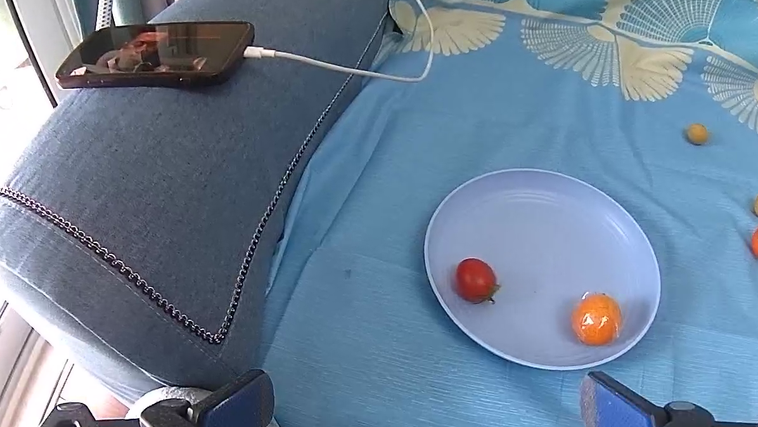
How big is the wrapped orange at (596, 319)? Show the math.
True size: about 3.8 cm
Opposite edges: (596, 294), (596, 346)
Size in pixels = 346 - 294 = 52 px
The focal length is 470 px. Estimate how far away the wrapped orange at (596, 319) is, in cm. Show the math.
Distance = focal length * true size / size in pixels = 470 * 3.8 / 52 = 34.3 cm
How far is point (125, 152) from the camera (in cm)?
24.4
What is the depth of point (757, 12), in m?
0.517
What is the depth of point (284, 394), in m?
0.315
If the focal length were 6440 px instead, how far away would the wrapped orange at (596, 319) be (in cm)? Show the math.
Distance = focal length * true size / size in pixels = 6440 * 3.8 / 52 = 470.6 cm
